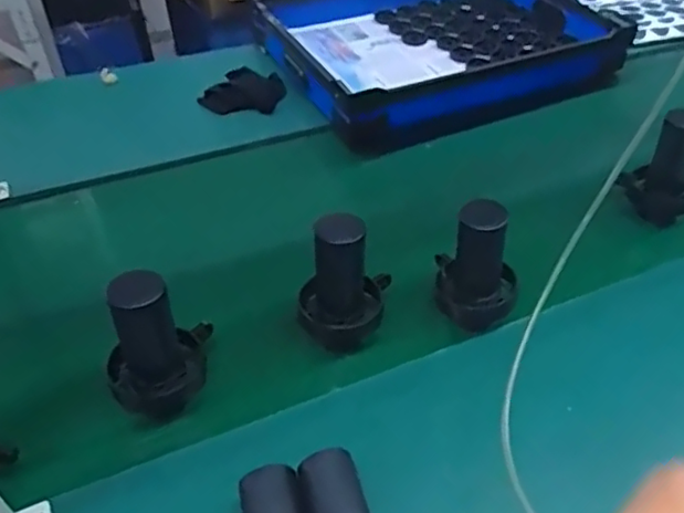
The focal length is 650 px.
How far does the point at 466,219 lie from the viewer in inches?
27.96

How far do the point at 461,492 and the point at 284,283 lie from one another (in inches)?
12.85

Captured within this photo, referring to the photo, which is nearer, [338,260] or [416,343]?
[338,260]

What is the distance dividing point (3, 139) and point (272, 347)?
73.2 centimetres

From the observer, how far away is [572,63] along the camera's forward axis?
1189 millimetres

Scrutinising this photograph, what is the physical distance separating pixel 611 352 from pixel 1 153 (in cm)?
106.5

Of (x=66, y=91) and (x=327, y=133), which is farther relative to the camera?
(x=66, y=91)

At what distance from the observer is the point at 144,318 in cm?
63.1

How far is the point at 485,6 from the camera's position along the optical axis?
1502 mm

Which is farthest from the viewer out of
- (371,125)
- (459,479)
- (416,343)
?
(371,125)

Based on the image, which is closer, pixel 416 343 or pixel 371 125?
pixel 416 343

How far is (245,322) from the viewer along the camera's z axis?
2.552 ft

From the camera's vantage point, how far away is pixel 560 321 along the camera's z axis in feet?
2.527

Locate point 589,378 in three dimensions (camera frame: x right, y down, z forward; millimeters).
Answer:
(284, 140, 732)

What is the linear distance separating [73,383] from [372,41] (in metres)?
0.957

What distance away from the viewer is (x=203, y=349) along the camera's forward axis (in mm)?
745

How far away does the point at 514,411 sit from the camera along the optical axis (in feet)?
2.246

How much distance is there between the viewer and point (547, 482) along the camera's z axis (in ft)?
2.098

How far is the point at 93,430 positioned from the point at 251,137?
0.594 meters

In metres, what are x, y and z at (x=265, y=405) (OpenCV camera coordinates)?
(-0.086, 0.168, 0.742)

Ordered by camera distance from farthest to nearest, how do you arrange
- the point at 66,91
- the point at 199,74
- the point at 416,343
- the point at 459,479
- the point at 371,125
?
the point at 199,74 > the point at 66,91 > the point at 371,125 > the point at 416,343 > the point at 459,479

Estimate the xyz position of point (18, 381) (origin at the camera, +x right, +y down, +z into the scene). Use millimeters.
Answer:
(-372, 145, 774)

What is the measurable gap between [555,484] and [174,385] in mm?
402
